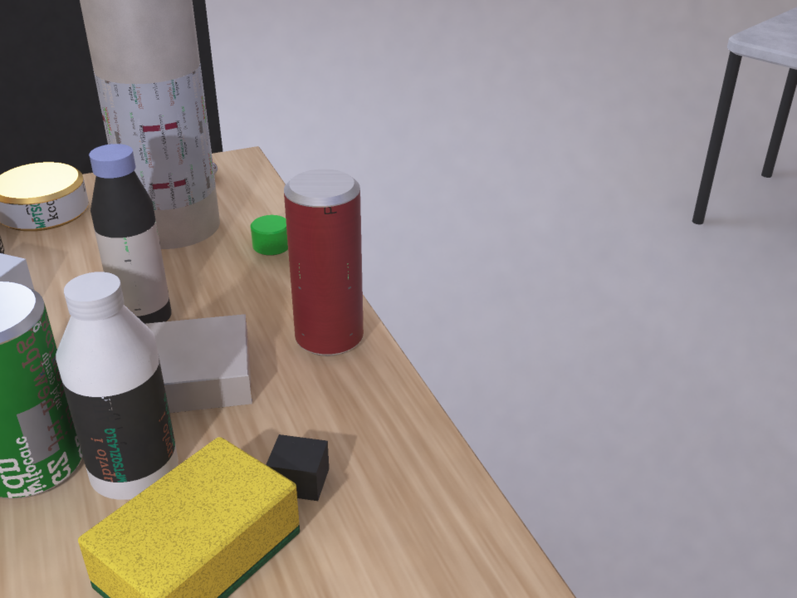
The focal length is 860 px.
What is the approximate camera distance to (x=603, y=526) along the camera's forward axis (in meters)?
1.336

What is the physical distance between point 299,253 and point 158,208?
216 millimetres

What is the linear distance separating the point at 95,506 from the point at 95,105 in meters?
0.764

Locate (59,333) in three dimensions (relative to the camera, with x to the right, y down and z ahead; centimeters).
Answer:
(-26.6, 2.7, 67.2)

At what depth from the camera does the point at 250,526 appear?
0.463 meters

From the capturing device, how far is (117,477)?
51.8 centimetres

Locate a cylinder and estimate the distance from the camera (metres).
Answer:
(269, 235), 0.759 metres

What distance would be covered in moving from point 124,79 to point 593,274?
1424 millimetres

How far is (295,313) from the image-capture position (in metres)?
0.640

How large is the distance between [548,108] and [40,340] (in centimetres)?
248.1

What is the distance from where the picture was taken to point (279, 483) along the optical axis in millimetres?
485

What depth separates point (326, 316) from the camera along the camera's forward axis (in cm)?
62.4

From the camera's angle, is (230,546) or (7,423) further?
(7,423)

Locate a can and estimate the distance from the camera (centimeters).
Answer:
(325, 260), 59.8 centimeters

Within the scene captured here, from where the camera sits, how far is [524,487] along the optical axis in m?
1.404

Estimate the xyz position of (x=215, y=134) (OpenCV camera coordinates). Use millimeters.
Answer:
(-264, -237, 1234)

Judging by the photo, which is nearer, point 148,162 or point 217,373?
point 217,373

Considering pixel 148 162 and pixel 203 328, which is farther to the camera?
pixel 148 162

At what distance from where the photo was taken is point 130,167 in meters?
0.614
